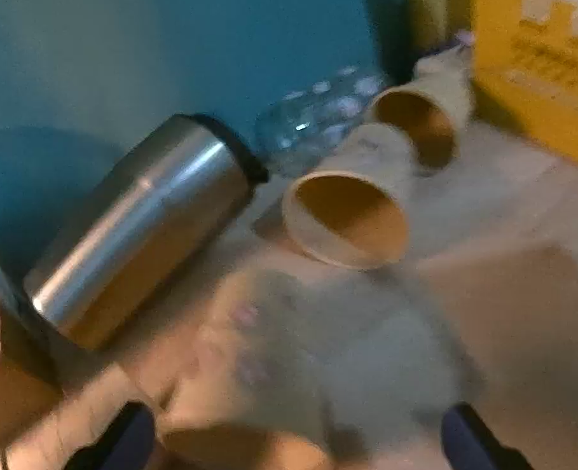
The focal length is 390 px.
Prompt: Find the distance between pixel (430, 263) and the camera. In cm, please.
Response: ~22.6 cm

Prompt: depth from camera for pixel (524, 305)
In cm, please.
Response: ~19.2 cm

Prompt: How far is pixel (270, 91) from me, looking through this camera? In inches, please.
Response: ~12.6 in

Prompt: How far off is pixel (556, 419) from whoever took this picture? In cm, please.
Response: ~14.3 cm

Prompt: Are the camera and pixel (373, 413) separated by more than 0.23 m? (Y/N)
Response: N

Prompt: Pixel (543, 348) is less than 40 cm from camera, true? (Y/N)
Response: Y

